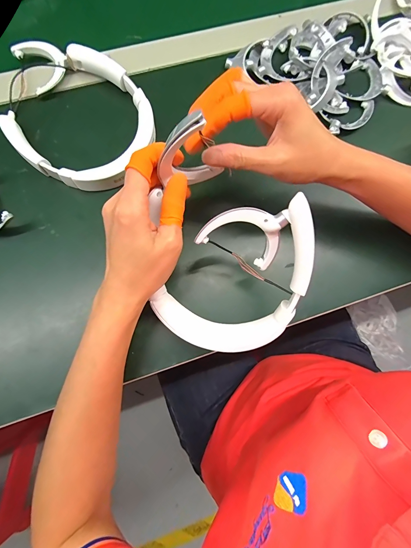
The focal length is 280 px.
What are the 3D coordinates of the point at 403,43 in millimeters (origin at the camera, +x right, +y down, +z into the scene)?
(256, -299, 356)

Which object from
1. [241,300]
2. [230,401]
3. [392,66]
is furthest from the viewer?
[230,401]

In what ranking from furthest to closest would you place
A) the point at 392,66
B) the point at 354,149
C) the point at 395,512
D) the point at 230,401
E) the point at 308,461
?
the point at 230,401 → the point at 392,66 → the point at 354,149 → the point at 308,461 → the point at 395,512

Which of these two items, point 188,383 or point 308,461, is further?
point 188,383

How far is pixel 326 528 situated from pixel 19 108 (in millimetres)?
473

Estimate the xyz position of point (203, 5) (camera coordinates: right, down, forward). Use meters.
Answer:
(-0.003, -0.439, 0.445)

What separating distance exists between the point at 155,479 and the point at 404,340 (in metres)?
1.068

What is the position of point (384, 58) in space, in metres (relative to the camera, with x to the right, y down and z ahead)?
(0.230, -0.277, 0.354)

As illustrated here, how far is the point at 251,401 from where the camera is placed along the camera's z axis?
0.389 metres

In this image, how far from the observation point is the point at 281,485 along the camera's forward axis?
0.650 feet

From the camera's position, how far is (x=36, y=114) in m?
0.320

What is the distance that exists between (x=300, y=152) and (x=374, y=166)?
0.076m

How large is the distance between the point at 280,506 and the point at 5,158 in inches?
16.49

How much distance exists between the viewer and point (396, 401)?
8.60 inches

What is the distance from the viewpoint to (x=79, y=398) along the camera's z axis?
0.220 m

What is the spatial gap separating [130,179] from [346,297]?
0.264 meters

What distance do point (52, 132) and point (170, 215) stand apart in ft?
0.737

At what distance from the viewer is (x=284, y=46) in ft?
1.156

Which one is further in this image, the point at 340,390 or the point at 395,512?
the point at 340,390

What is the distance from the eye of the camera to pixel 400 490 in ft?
0.552

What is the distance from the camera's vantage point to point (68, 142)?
0.322 metres

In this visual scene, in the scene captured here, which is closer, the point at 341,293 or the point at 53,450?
the point at 53,450

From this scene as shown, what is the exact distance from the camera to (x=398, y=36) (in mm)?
348
